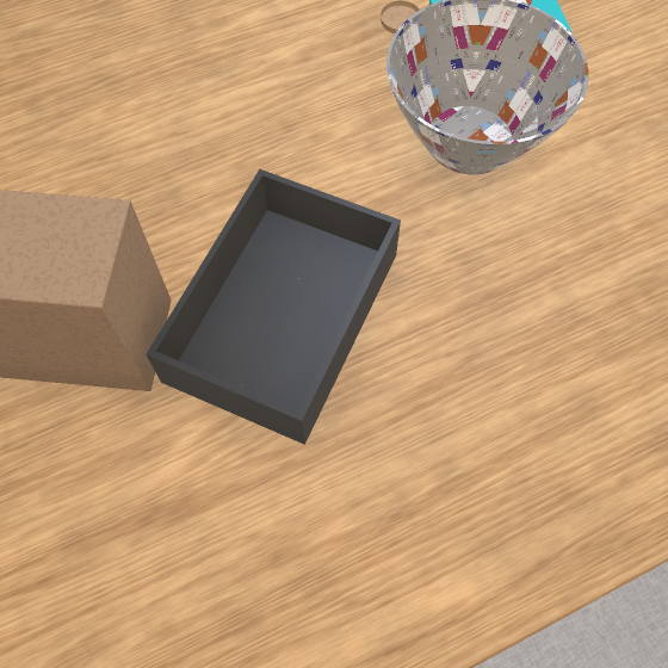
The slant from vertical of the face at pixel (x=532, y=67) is 25°.
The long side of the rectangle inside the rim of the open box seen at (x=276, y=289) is 211 millimetres.
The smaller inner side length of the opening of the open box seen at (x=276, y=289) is 139 millimetres.
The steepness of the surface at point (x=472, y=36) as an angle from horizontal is 66°.
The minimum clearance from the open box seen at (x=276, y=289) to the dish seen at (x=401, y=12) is 293 millimetres.
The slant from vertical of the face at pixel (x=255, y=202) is 0°.
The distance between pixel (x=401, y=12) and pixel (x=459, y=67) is 149 millimetres.
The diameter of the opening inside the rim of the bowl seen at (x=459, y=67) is 194 millimetres.
